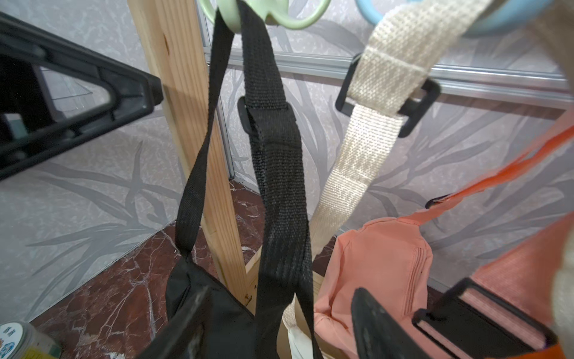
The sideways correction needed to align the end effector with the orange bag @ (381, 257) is 0.179 m to the right.
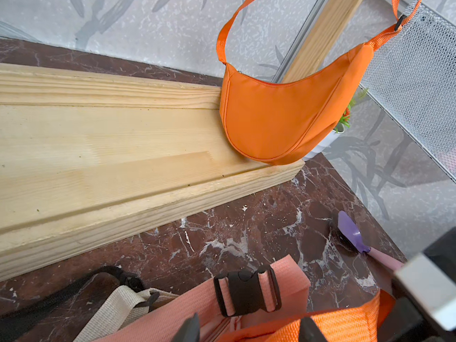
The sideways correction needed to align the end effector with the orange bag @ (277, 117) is 0.052 m to the right.
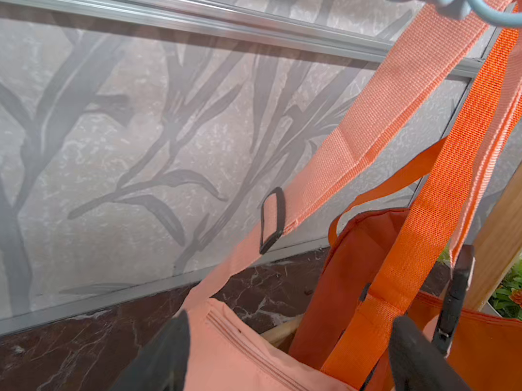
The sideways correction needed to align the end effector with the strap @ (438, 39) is 0.082 m to the right.
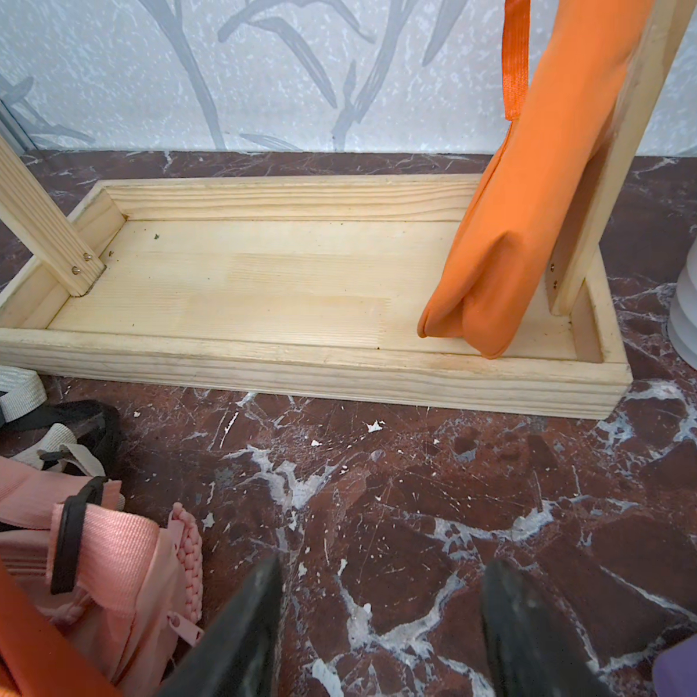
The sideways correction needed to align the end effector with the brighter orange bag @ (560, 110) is 0.064 m to the right.
